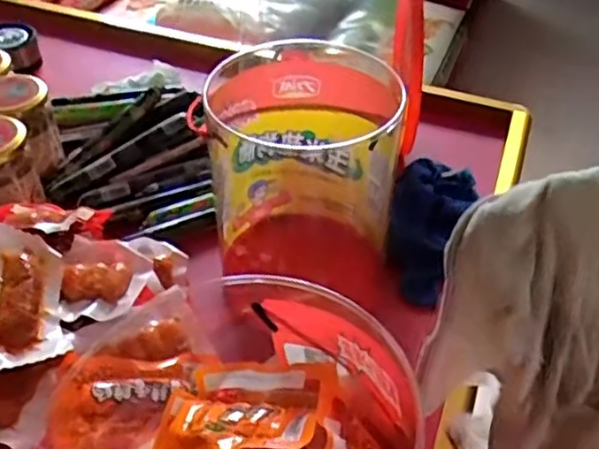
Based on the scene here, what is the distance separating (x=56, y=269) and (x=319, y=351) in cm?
21.3

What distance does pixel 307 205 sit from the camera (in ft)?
2.01

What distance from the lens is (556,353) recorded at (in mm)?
302

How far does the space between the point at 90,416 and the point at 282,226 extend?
0.21 m

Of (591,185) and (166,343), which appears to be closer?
(591,185)

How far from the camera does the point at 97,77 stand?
83.1cm

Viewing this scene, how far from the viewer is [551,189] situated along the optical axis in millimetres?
272

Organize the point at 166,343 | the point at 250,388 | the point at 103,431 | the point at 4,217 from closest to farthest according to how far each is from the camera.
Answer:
the point at 250,388
the point at 103,431
the point at 166,343
the point at 4,217

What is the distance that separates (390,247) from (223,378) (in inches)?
9.13

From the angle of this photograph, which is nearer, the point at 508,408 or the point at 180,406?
the point at 508,408

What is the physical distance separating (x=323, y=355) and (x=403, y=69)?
0.36 m

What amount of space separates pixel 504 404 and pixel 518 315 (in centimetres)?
7.0

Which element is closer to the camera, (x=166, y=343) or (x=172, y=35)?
(x=166, y=343)

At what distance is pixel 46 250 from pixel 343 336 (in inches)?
9.37

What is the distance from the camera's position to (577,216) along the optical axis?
0.902 feet

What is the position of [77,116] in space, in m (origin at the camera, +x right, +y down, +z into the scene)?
(-0.237, -0.116, 0.721)

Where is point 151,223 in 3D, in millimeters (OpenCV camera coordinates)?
(-130, -1, 597)

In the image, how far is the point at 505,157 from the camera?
30.14 inches

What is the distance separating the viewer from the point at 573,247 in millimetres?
280

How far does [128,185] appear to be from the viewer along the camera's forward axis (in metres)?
0.64

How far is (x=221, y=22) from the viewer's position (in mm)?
1774

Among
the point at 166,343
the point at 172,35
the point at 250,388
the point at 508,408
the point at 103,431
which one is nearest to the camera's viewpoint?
the point at 508,408

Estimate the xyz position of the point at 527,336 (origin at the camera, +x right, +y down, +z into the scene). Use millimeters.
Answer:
(101, 50, 296)
